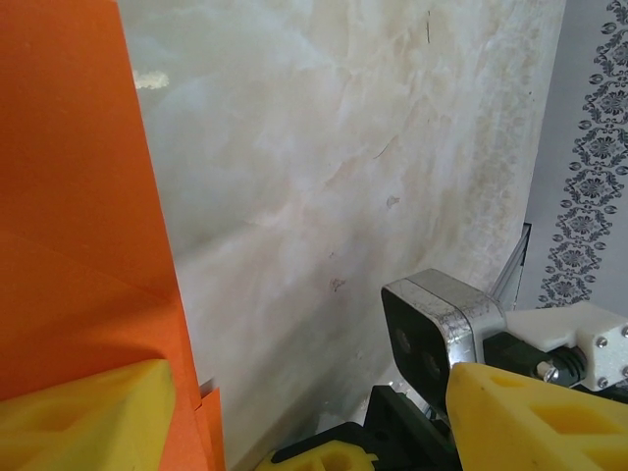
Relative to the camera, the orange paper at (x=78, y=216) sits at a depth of 2.8 inches.
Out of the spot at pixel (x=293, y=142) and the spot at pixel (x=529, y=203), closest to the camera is the spot at pixel (x=293, y=142).
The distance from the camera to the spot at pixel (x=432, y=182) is 8.8 inches.
